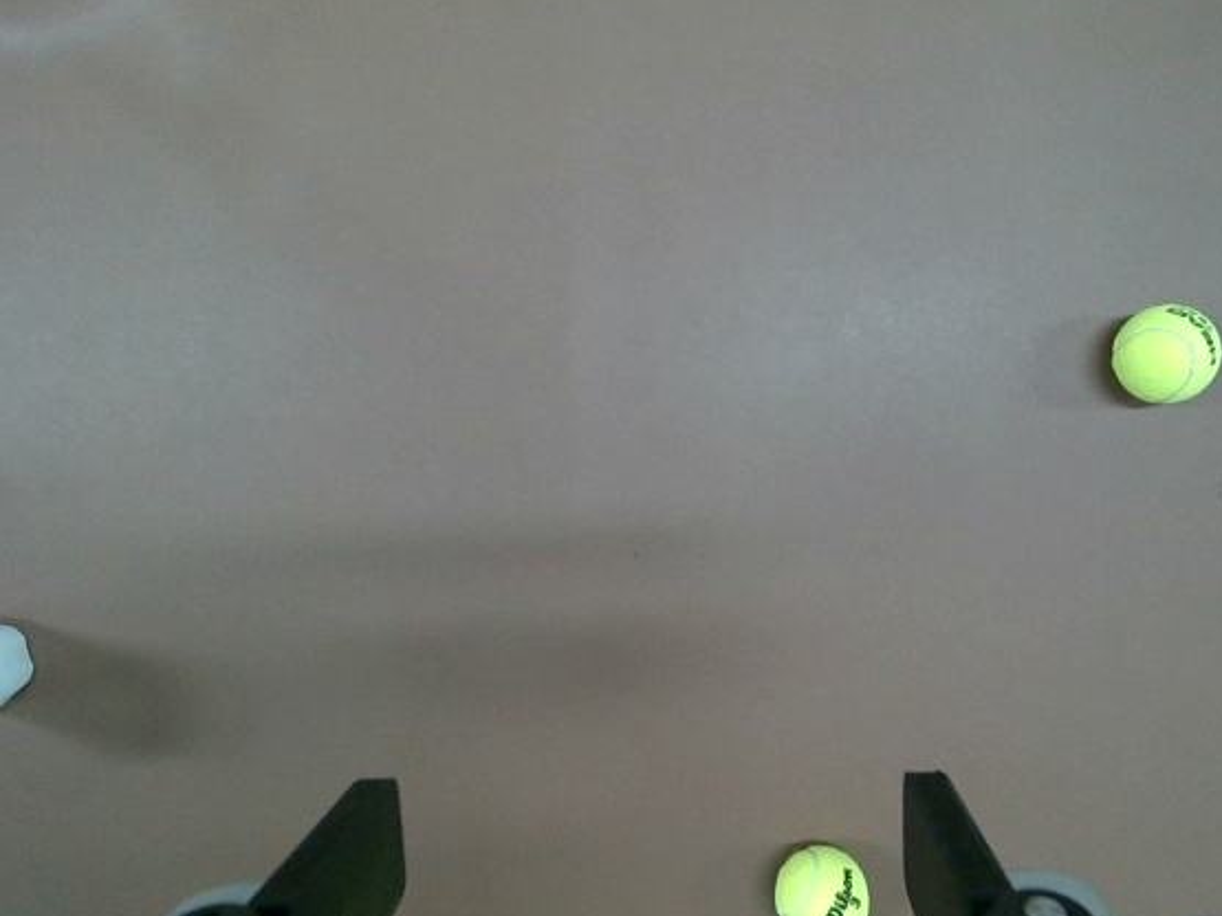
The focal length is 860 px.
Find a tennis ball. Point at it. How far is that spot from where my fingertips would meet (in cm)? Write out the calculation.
Where the fingertips would meet: at (653, 787), depth ≈ 16.4 cm
Tennis ball: at (1168, 351), depth ≈ 55.5 cm
Ahead = object depth - fingertip depth = 55.5 - 16.4 = 39.1 cm
Right of the fingertips ≈ 31.1 cm
Down from the fingertips ≈ -14.2 cm
Total distance = √(ahead² + right² + down²) = √(39.1² + 31.1² + (-14.2)²) = 51.9 cm
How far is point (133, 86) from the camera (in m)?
0.607
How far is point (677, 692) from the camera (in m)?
0.641
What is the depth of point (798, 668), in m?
0.637
